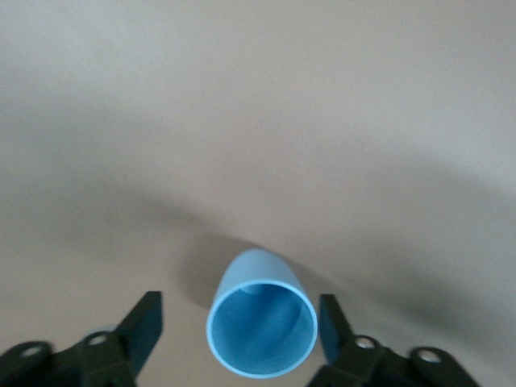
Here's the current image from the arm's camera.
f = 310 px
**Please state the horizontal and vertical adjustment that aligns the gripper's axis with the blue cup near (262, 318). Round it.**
Move 1 cm to the right and 6 cm down.

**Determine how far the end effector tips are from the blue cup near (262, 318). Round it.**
Distance is 14 cm.

